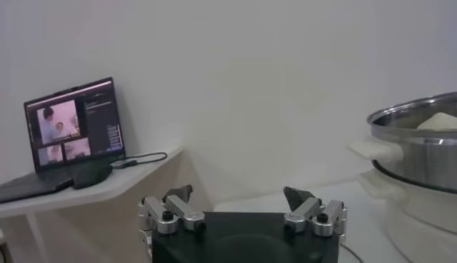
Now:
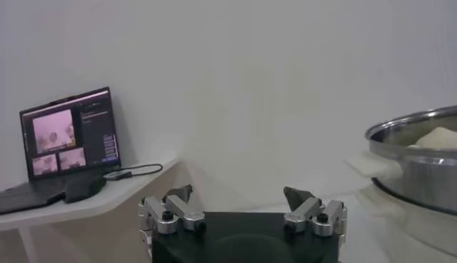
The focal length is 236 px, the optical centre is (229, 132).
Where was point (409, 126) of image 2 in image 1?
[410, 112]
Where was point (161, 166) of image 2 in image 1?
[165, 155]
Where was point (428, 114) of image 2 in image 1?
[428, 101]
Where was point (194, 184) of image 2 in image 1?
[197, 173]
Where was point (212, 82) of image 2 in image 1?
[215, 71]
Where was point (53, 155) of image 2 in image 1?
[59, 145]
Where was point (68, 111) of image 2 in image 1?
[73, 101]
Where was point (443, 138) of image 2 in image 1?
[442, 122]
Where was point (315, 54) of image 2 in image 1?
[317, 42]
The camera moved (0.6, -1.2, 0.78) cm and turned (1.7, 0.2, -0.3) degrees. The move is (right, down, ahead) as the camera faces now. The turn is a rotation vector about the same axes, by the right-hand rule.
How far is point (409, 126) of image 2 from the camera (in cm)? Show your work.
Same point in image 1: (410, 112)
Lens distortion: small
With the camera's turn undone = (410, 112) rotated by (-1.7, -0.2, 0.3) degrees = (408, 120)
Parallax in y = 120 - 126 = -6 px, too small to triangulate
Depth: about 42.3 cm
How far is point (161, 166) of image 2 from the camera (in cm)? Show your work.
Same point in image 1: (165, 155)
Lens distortion: small
With the camera's turn undone = (165, 155) rotated by (-1.7, -0.2, 0.3) degrees = (164, 162)
Parallax in y = 162 - 166 = -4 px, too small to triangulate
Depth: about 59.4 cm
